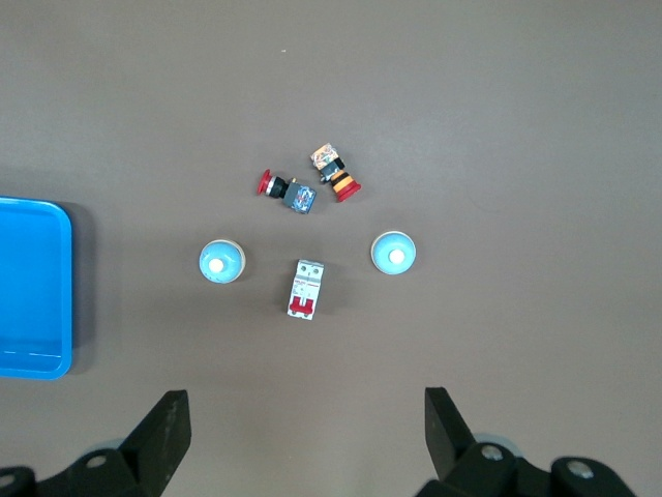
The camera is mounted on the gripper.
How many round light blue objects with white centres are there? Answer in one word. Two
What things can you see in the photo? There is a blue tray, two round light blue objects with white centres, three small toy-like objects, and black gripper fingers on a grey surface.
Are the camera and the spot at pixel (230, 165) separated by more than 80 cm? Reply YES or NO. NO.
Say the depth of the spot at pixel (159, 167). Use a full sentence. The range from the camera to the spot at pixel (159, 167) is 57.0 cm.
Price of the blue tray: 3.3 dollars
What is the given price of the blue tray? The blue tray's given price is 3.3 dollars.
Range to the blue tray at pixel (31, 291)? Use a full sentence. From the lens, the blue tray at pixel (31, 291) is about 59.3 cm away.
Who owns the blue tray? I can't tell who owns the blue tray from the photo.
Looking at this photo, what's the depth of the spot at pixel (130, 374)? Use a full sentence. Measured from the camera, the spot at pixel (130, 374) is 61.9 cm away.
